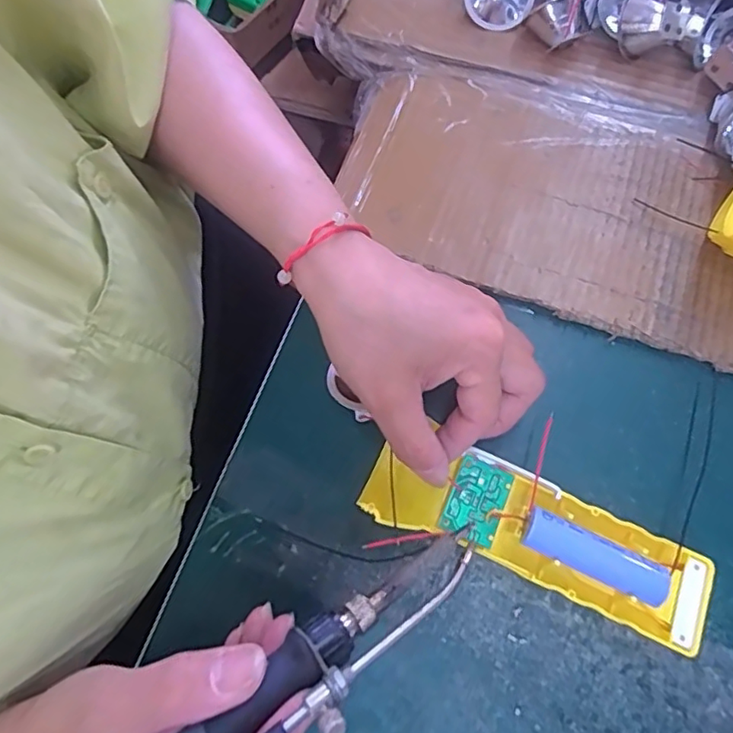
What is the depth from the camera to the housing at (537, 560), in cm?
26.7
